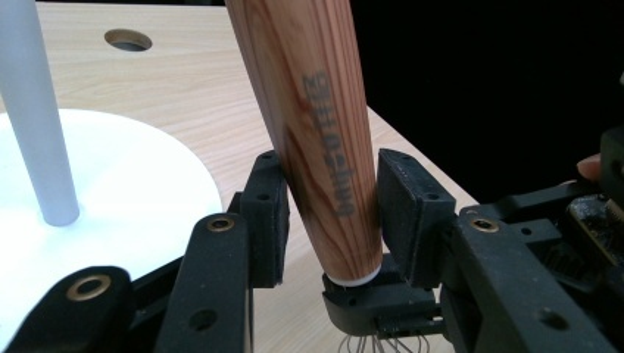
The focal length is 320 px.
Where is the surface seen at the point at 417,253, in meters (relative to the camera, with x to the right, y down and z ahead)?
(0.027, 0.020, 0.082)

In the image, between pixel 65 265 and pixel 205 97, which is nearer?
pixel 65 265

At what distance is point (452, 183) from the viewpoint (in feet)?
1.38

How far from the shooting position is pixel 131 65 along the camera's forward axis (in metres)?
0.35

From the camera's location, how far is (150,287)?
0.225 ft

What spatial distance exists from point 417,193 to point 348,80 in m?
0.03

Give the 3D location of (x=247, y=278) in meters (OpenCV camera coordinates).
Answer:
(-0.012, 0.019, 0.060)

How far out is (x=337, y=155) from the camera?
85mm

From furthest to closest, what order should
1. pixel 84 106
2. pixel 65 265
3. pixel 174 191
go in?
pixel 84 106
pixel 174 191
pixel 65 265

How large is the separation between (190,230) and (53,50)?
25.5cm

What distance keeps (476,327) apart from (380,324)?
56 mm

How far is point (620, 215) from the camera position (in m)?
0.12

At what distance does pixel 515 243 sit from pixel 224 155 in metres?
0.28

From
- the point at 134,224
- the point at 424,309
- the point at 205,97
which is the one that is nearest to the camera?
the point at 424,309

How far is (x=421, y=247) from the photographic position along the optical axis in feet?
0.27

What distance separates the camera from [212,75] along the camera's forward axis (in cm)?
38.9

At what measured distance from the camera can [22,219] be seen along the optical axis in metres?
0.20

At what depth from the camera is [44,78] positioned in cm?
14.1

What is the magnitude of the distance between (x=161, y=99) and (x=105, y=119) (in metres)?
0.07

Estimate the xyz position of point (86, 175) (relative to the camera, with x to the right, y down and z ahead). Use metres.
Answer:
(-0.166, -0.001, 0.233)

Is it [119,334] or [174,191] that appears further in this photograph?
[174,191]

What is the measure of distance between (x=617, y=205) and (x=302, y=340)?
0.623 ft

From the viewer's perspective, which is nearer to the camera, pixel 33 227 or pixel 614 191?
pixel 614 191
